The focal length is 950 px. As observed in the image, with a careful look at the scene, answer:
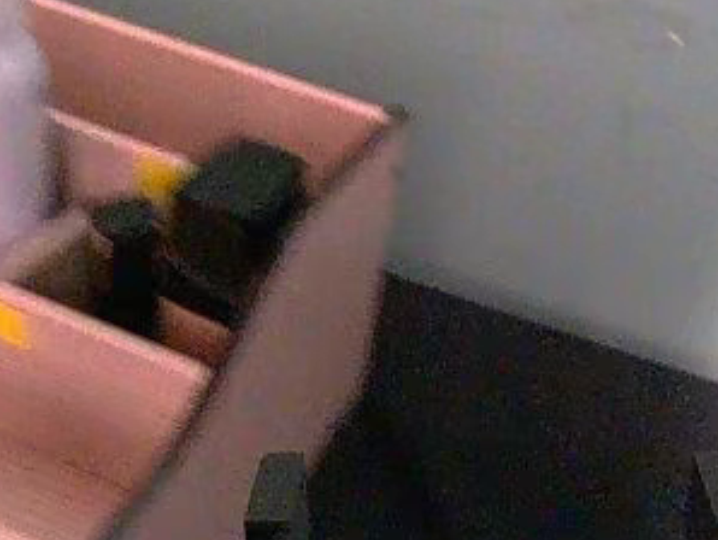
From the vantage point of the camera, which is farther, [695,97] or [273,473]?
[695,97]

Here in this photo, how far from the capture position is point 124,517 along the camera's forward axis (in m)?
0.237

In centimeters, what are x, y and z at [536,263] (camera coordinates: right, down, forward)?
(8.8, -0.3, 46.8)

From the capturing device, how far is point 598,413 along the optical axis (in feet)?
1.371

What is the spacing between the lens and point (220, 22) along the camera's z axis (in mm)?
455

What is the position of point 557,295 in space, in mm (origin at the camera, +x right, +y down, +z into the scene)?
(100, 13, 474)

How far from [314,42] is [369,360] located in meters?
0.150

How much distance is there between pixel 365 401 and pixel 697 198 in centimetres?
17.4

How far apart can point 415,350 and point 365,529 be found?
0.328 ft

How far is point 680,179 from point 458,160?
0.341 ft

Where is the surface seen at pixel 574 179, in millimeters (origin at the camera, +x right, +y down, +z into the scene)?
(101, -42, 434)

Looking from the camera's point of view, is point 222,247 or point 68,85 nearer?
point 222,247

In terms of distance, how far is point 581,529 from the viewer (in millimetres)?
370

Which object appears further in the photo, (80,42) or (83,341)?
(80,42)

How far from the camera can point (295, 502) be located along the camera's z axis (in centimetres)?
15.3

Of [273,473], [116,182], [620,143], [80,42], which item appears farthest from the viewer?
[620,143]

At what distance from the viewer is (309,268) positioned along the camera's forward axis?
11.51 inches

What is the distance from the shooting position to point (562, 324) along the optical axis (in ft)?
1.591

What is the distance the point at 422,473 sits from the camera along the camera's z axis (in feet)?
1.253

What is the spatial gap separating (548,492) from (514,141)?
0.516 ft

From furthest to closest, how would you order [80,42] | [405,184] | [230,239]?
[405,184], [80,42], [230,239]

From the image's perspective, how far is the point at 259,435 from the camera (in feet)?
0.995
